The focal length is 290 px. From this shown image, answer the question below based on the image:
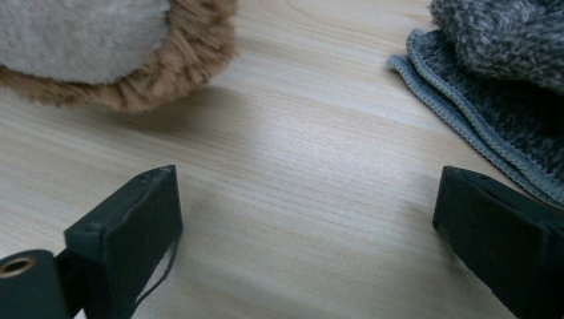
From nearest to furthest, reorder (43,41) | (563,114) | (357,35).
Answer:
(43,41)
(563,114)
(357,35)

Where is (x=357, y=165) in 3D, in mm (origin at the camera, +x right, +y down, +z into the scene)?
(29, 2, 110)

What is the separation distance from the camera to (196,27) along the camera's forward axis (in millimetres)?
87

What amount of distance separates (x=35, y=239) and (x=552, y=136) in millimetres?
184

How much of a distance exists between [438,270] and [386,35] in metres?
0.11

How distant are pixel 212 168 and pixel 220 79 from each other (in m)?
0.04

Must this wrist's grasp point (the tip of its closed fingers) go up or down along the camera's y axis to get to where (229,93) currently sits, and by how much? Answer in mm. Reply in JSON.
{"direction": "up", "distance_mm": 35}

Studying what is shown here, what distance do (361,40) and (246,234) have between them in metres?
0.11

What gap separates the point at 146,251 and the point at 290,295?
0.05 m

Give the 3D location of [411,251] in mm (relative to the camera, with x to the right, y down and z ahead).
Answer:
(43, 31, 96)

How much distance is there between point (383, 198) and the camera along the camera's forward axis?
104 millimetres

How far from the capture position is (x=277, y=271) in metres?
0.09

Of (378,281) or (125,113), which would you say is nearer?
(378,281)

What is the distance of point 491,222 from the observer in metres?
0.07

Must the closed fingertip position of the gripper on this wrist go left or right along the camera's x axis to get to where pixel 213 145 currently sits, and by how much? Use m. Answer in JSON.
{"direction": "left", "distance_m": 0.036}

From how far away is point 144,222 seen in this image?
66 millimetres

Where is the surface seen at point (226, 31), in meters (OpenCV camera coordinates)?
(-0.018, -0.041, 0.092)

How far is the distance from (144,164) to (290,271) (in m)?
0.07

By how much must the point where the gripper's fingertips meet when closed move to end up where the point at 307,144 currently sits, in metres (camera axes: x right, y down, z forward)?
(0.002, -0.013, 0.002)

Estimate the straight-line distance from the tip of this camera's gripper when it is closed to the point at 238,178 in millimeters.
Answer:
25

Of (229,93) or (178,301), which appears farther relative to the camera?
(229,93)

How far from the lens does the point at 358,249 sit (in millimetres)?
96

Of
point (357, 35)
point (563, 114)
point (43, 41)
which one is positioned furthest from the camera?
point (357, 35)

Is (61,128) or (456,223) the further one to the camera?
(61,128)

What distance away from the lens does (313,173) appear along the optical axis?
0.11 meters

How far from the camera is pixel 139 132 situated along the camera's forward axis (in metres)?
0.12

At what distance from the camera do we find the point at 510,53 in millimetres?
90
